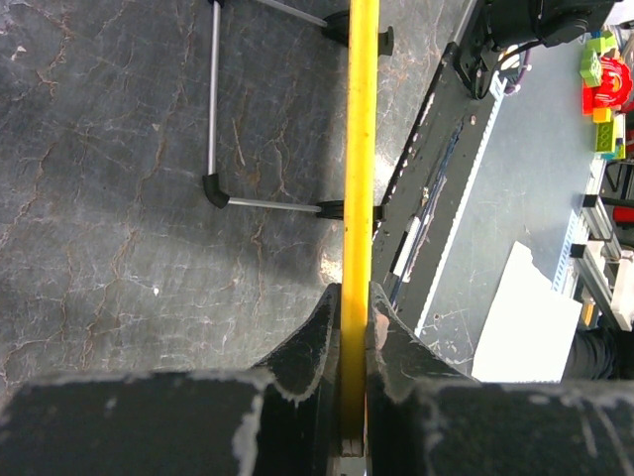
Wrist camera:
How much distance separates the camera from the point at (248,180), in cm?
33.1 centimeters, roughly.
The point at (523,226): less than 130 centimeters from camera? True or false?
true
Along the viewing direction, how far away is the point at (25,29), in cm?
It's about 24.0 centimeters away.
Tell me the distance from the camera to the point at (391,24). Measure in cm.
Looks like 41.9 centimeters.
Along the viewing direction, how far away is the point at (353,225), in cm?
Maybe 10.0 centimeters.
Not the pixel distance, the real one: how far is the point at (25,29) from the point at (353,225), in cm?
Best guess: 23.9 centimeters.
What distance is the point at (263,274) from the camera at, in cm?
Estimated at 34.6 centimeters.
